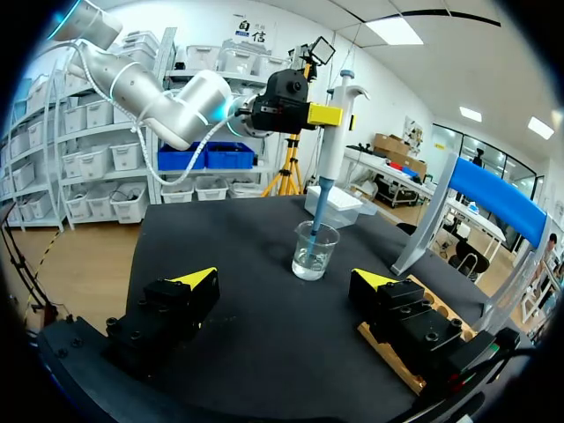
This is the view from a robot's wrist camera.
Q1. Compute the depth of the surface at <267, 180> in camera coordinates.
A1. 85.6 inches

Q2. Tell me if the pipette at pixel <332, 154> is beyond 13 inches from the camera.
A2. no

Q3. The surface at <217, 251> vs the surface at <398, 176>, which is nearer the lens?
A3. the surface at <217, 251>

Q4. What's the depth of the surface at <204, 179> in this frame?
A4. 71.6 inches

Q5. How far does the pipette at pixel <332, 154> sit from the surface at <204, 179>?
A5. 73.1 inches

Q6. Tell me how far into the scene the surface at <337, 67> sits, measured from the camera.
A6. 81.0 inches

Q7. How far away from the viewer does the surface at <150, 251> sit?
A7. 10.4 inches

